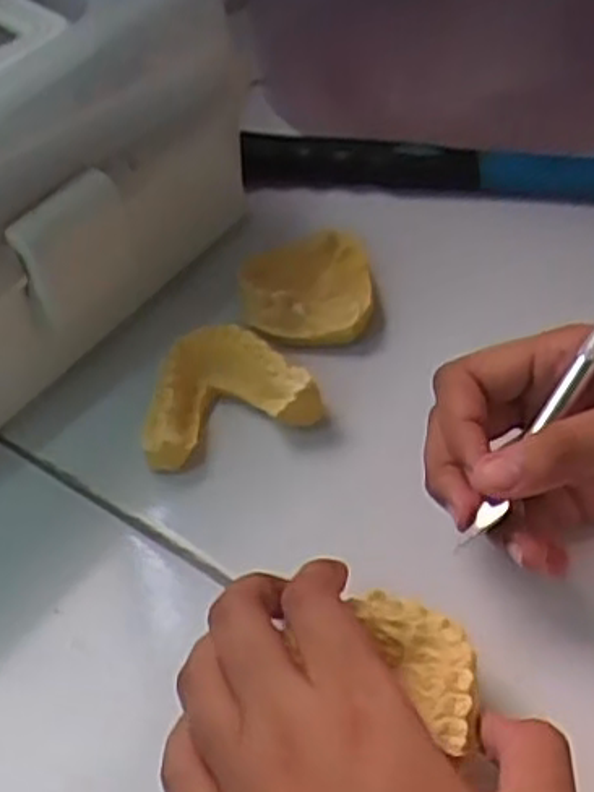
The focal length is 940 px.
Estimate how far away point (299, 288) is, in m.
0.412
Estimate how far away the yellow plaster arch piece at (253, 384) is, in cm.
37.4
